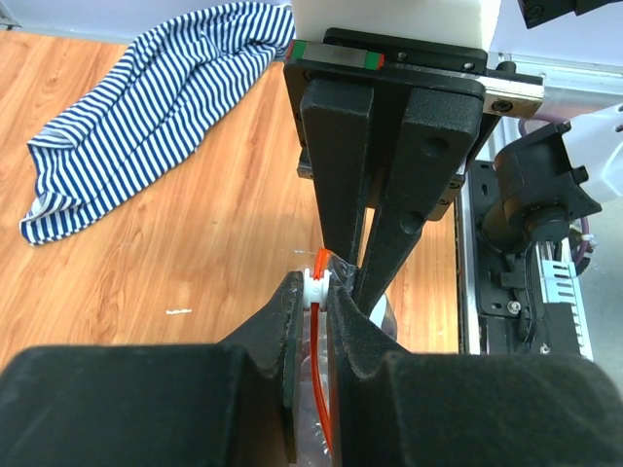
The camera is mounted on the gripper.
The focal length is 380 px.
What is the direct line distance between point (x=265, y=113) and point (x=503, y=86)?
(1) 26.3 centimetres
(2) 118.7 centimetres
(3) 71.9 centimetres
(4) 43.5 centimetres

(4) 43.5 centimetres

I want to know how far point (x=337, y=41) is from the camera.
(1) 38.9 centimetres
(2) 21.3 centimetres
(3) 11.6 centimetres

(3) 11.6 centimetres

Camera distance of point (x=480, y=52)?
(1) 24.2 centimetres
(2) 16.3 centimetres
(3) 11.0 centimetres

(3) 11.0 centimetres

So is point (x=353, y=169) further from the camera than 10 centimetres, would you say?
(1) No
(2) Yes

(2) Yes

